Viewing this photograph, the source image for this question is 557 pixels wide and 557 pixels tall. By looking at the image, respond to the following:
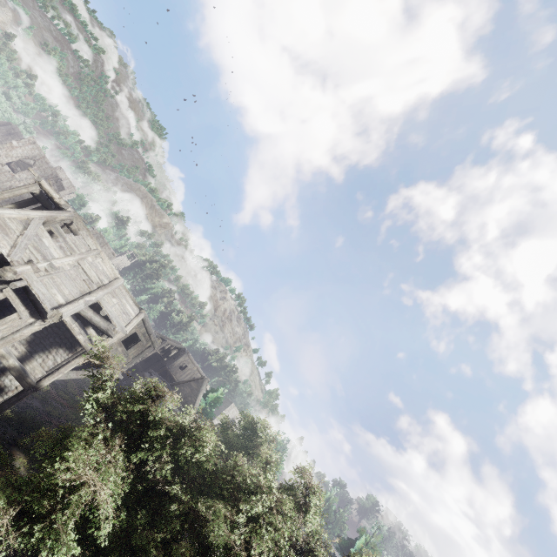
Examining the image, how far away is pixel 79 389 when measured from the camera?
27.7 meters

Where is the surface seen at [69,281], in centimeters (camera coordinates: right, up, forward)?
(-996, -14, 1325)

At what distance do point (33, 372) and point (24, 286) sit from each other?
6.50m

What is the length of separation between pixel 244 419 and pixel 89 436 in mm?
11774

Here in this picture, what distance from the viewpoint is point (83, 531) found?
7.07m

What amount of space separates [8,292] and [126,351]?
754cm

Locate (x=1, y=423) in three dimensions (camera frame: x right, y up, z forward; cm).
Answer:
(-1511, -790, 1518)

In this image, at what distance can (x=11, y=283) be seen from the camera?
10500 mm

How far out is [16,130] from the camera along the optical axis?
68875mm

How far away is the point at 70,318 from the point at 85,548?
10466mm

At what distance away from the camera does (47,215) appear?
14.0 metres

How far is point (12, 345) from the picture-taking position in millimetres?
14531

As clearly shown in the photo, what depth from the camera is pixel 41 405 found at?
64.0 feet

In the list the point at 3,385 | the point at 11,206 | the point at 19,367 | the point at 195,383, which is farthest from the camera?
the point at 195,383

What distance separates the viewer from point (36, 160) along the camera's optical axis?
38969mm

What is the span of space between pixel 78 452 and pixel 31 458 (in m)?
13.2

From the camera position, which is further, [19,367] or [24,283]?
[19,367]

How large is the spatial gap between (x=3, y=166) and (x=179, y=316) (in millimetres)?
52438

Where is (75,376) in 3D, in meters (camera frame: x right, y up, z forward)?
(-11.71, -5.64, 16.05)

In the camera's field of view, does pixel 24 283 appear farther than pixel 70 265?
No

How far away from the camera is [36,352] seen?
15.1m

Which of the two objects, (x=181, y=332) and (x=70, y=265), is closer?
(x=70, y=265)

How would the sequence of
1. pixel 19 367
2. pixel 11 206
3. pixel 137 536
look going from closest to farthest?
1. pixel 137 536
2. pixel 19 367
3. pixel 11 206
